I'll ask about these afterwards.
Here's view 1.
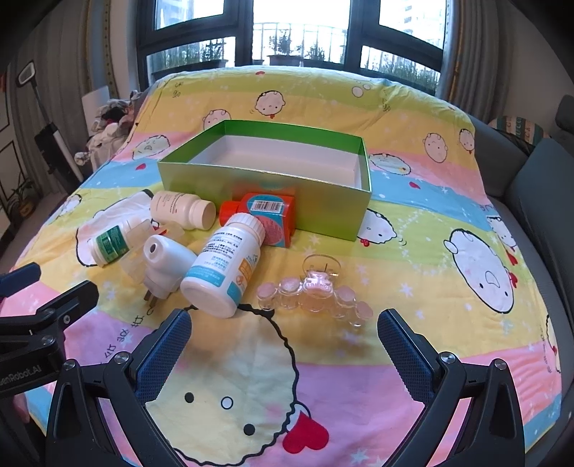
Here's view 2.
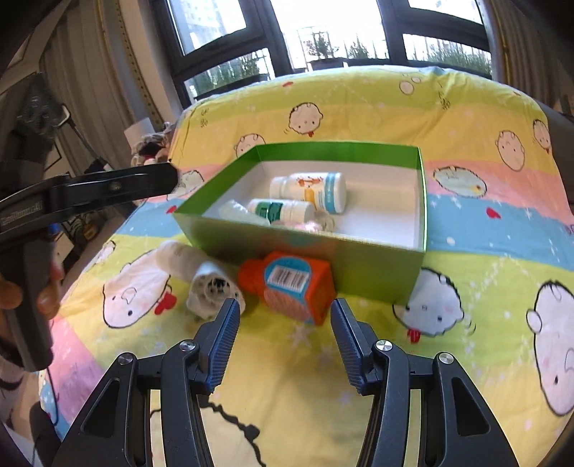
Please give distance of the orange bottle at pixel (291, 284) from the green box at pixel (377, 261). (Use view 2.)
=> 6.5 cm
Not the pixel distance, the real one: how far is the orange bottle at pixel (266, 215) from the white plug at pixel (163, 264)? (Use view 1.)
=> 10.9 cm
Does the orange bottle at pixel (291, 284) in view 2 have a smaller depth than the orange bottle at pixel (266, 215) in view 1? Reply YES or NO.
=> YES
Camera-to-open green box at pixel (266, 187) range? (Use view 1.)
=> 24.1 cm
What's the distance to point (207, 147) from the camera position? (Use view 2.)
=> 49.4 cm
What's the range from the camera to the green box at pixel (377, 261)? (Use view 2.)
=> 15.0 cm
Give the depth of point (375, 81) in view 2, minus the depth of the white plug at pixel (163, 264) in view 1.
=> 15.9 cm
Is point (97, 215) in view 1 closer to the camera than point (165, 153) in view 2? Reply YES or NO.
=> YES
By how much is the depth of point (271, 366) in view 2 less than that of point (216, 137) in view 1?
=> 20.7 cm
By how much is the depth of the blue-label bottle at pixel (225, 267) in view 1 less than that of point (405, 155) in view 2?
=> 8.4 cm
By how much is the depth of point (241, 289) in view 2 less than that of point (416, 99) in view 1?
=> 21.3 cm
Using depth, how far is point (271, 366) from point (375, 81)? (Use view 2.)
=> 50.3 cm
